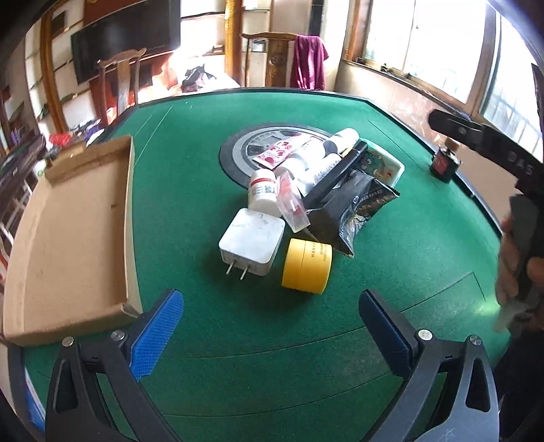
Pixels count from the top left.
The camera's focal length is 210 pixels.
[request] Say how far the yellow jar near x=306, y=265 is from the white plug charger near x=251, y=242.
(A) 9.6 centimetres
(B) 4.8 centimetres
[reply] (B)
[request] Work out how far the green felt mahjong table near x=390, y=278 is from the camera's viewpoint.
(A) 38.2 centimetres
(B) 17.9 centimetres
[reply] (B)
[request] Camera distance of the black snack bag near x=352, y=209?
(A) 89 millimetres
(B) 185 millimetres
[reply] (B)
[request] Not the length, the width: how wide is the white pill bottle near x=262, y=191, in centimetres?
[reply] 2.8 centimetres
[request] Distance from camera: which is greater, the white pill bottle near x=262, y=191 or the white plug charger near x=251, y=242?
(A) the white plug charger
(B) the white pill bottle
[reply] (B)
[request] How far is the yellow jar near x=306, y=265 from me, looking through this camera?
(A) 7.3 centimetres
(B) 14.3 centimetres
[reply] (B)
